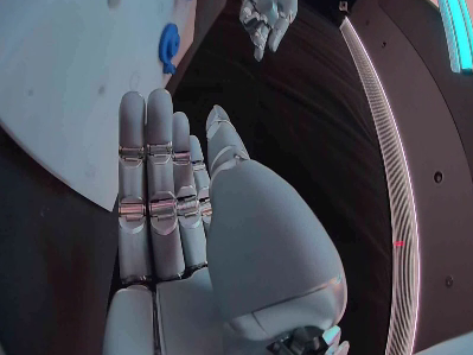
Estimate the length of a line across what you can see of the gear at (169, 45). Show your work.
Actual size ≈ 7.6 cm
Opposite edges: (169, 24), (169, 73)
Size in pixels = 73 - 24 = 49 px
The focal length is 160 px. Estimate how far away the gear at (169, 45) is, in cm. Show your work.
Distance from the camera = focal length * actual size / size in pixels = 160 * 7.6 / 49 = 24.8 cm
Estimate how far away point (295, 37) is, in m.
1.38
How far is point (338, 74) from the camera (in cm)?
144.1
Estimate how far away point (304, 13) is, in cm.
169.3
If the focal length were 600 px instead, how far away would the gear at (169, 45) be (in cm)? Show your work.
Distance from the camera = focal length * actual size / size in pixels = 600 * 7.6 / 49 = 93.1 cm
